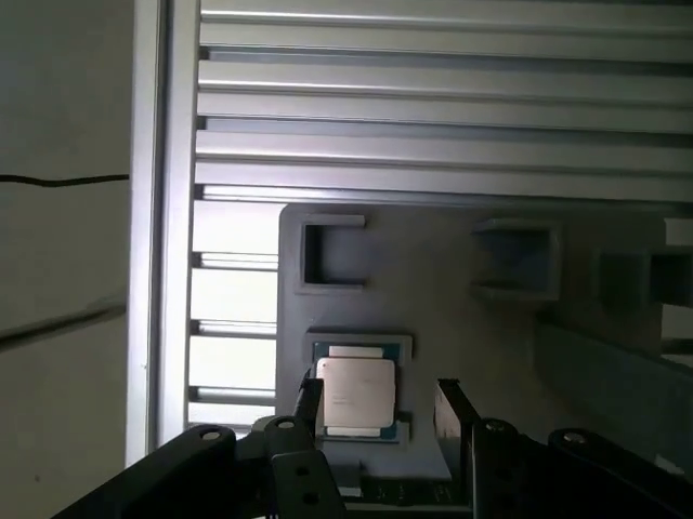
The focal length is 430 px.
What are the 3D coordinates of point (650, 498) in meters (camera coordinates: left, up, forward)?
(-0.058, -0.045, 0.081)

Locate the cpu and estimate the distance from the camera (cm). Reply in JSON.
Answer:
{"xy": [356, 395], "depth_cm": 22.8}

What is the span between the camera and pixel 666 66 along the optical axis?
0.787 feet

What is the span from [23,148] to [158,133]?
3.740 ft

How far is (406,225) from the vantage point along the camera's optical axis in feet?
0.787

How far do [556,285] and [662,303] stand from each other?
2.73 inches

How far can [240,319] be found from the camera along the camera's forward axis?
0.250 meters

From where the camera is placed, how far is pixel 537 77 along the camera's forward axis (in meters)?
0.242

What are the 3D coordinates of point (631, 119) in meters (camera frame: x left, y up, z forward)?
(-0.162, 0.083, 0.241)

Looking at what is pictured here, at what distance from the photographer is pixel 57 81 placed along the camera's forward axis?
1087mm

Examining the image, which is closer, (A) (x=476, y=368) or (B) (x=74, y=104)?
(A) (x=476, y=368)

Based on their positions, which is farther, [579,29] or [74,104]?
[74,104]

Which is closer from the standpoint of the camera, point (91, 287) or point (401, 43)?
point (401, 43)

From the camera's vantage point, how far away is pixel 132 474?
87 mm

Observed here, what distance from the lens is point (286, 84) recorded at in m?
0.245

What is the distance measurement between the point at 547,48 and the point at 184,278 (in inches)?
9.71

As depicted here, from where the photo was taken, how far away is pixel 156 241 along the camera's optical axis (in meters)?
0.249

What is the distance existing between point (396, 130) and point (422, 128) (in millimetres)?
15
